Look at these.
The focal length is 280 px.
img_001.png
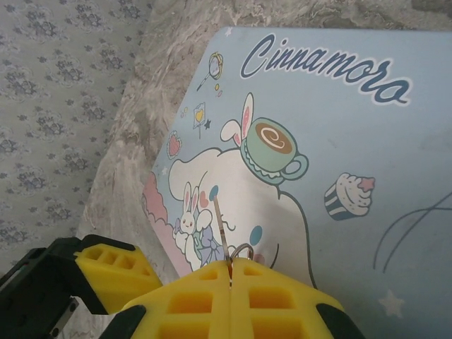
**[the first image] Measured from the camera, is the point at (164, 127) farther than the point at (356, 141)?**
yep

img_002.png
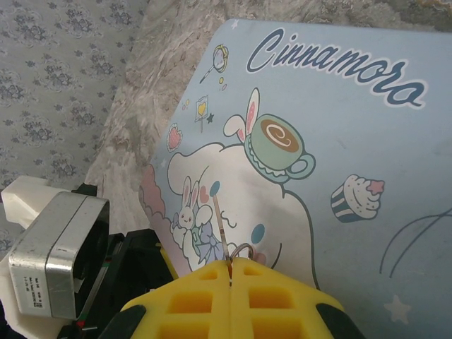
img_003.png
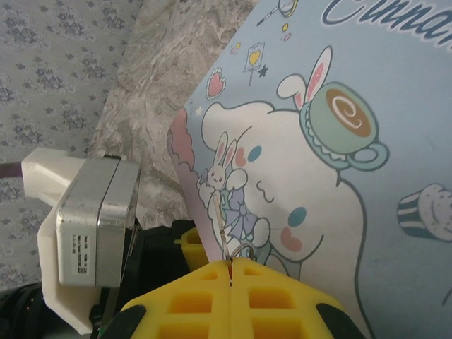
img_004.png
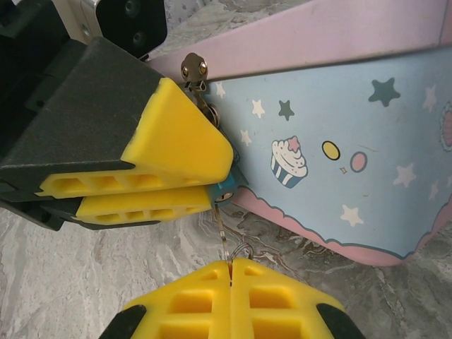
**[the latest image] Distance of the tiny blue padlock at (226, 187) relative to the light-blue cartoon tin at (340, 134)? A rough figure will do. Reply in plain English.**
I'd say 5 cm.

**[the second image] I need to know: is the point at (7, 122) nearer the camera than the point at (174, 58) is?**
nope

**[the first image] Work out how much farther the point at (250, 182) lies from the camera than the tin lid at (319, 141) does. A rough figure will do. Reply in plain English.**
Approximately 2 cm.

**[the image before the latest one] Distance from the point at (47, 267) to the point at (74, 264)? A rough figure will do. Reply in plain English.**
The distance is about 1 cm.

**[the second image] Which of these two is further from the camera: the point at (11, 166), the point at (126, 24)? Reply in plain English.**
The point at (126, 24) is further away.

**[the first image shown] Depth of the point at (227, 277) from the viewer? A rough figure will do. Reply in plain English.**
About 8 cm from the camera.

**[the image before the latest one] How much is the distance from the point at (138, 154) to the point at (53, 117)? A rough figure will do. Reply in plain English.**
I'd say 27 cm.

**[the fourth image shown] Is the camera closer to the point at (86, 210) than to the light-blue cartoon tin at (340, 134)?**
nope

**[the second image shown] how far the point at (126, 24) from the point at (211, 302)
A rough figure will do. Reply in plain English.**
My estimate is 65 cm.

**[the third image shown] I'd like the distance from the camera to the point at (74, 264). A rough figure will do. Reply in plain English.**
Its depth is about 9 cm.

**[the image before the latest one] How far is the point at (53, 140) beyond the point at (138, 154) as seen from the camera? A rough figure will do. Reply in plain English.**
The point at (53, 140) is 16 cm farther back.

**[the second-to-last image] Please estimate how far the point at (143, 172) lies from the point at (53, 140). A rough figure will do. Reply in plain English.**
I'd say 30 cm.

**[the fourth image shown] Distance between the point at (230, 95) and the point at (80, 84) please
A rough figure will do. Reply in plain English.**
5 cm or so.

